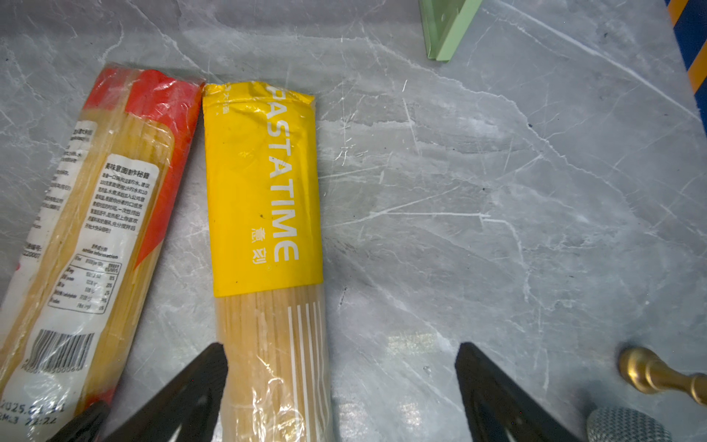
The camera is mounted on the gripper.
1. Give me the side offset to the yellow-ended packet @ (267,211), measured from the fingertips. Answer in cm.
4.8 centimetres left
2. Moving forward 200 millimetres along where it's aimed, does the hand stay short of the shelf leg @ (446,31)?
No
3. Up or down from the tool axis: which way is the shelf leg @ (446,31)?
Up
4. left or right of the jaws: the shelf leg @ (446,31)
Right
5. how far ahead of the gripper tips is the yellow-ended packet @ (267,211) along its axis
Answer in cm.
8.4 centimetres
